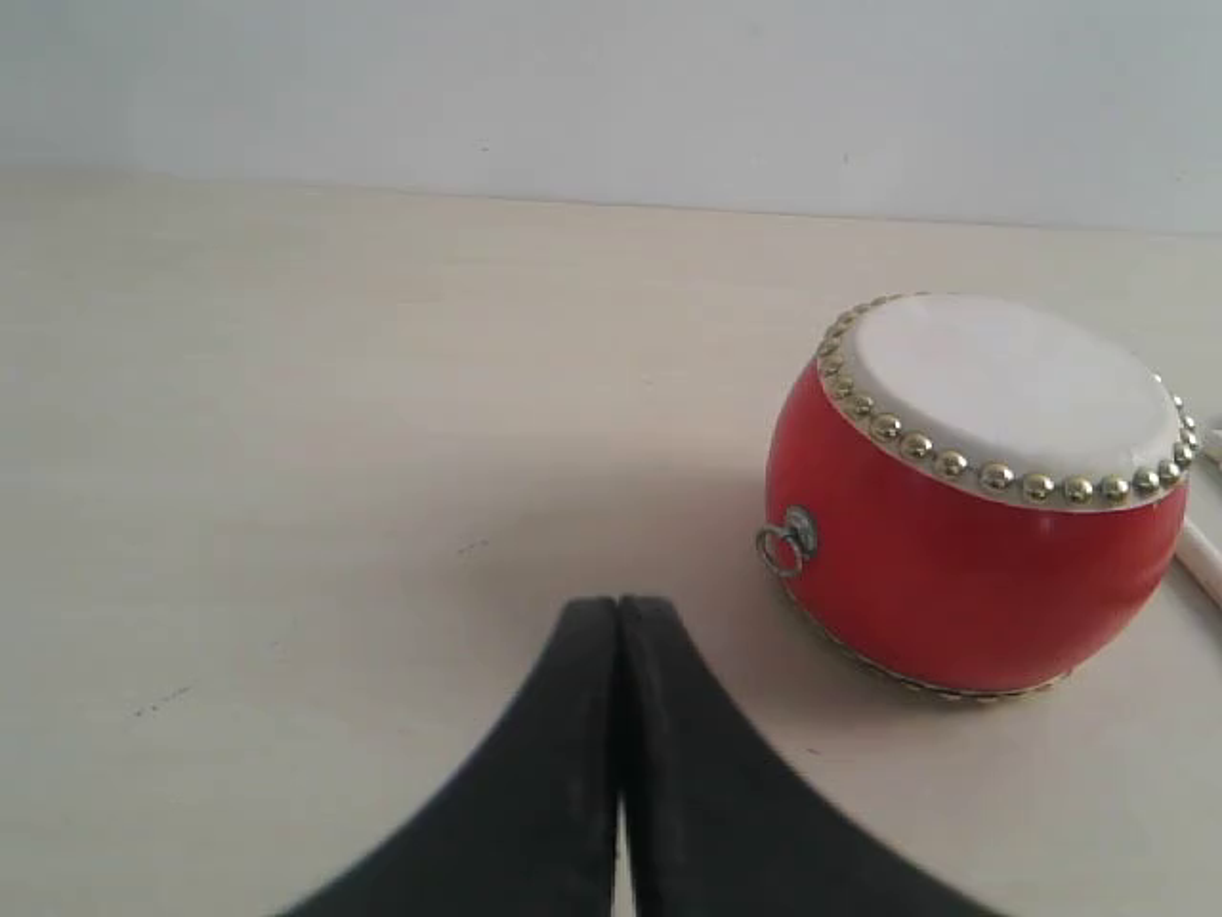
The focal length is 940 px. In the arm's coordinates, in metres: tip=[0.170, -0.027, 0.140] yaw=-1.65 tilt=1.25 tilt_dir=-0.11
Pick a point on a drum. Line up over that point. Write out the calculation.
Drum: pixel (974, 497)
Where the gripper would land: below the image
Offset right in the image ≈ 0.117 m
Offset up in the image ≈ 0.129 m
Image right, in the arm's axes = (cos(yaw), sin(yaw)) = (cos(-1.65), sin(-1.65)) = (-0.079, -0.997)
Image up, in the arm's axes = (-sin(yaw), cos(yaw)) = (0.997, -0.079)
Move = offset right × image right + offset up × image up = 0.117 × (-0.079, -0.997) + 0.129 × (0.997, -0.079) = (0.119, -0.127) m
Goal = tip + move = (0.170, -0.027) + (0.119, -0.127) = (0.289, -0.154) m
Length of the move = √(0.119² + (-0.127)²) = 0.174 m
Already lined up (within 0.02 m)? 0.174 ≥ 0.02, so no
